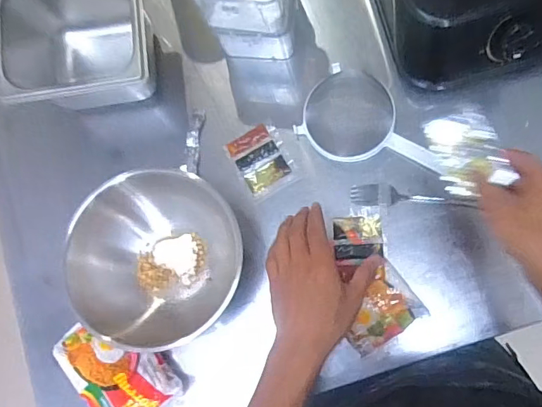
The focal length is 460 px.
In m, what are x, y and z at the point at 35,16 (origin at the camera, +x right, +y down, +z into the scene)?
(-0.292, -0.234, 0.637)

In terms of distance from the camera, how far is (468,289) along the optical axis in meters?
0.523

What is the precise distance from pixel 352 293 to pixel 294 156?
0.706 feet

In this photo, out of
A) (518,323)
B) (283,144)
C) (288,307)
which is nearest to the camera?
(288,307)

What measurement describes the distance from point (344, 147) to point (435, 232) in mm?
153

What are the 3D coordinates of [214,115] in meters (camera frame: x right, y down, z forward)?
(-0.070, -0.114, 0.622)

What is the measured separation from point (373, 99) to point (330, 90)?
2.13 inches

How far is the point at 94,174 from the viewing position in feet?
2.143

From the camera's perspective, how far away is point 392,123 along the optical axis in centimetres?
56.1

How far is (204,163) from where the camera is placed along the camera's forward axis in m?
0.607

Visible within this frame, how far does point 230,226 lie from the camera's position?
20.05 inches

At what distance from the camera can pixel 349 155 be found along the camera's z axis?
568mm

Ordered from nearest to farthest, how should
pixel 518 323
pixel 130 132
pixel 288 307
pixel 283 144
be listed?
pixel 288 307 < pixel 518 323 < pixel 283 144 < pixel 130 132

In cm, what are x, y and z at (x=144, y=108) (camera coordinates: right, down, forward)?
(-16.8, -12.7, 65.8)

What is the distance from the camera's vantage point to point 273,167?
1.922ft

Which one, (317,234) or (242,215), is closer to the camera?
(317,234)

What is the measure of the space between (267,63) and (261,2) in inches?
4.85

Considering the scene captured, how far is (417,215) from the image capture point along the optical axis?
1.786 ft

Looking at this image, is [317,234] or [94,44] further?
[94,44]

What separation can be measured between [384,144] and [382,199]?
0.068 meters

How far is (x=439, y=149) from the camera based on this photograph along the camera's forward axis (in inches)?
21.18

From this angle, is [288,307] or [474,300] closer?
[288,307]

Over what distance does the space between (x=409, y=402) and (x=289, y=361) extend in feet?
0.389
